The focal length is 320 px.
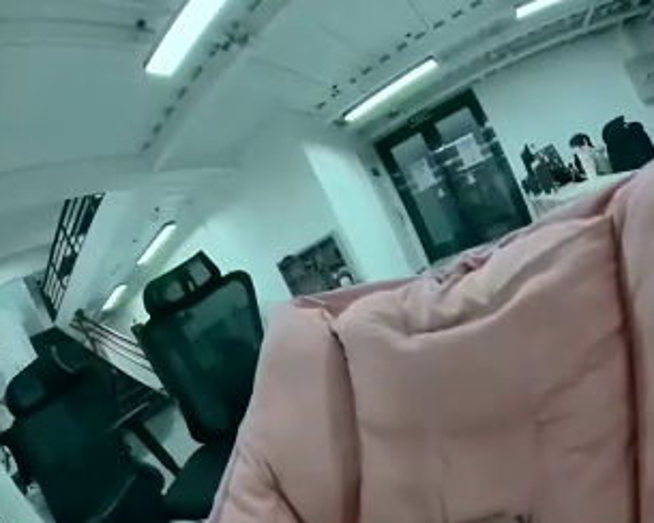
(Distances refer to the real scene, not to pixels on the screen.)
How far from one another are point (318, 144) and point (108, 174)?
94.96 inches

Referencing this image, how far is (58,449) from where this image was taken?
32.15 inches

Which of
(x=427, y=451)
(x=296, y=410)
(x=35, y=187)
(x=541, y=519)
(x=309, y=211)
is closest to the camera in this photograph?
(x=541, y=519)

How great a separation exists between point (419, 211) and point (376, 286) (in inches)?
201.38

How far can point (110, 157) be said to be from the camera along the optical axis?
2.93 meters

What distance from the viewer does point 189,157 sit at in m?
3.74

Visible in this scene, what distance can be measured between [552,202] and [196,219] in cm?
429.0

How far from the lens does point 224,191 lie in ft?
14.56

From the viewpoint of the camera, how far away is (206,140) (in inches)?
146.88

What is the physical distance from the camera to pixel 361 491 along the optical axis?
372 mm

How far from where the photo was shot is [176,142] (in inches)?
121.27

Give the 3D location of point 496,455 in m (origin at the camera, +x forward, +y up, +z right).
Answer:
(0.300, -0.201, 0.199)

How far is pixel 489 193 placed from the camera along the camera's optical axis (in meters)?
4.89

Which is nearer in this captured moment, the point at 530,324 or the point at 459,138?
the point at 530,324

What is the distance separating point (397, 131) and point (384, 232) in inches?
74.51

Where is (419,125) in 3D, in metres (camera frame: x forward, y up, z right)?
(5.194, 2.147, 1.412)

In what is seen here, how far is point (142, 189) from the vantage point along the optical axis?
345.4cm

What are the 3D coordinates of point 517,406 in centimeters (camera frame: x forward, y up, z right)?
(29.6, -13.7, 20.6)

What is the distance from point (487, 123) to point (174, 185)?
4419mm

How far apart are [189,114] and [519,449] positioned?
330.1cm

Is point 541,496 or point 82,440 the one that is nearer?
point 541,496

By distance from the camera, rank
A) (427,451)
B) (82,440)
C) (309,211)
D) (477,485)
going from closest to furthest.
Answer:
(477,485) < (427,451) < (82,440) < (309,211)

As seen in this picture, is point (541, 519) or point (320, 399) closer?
point (541, 519)
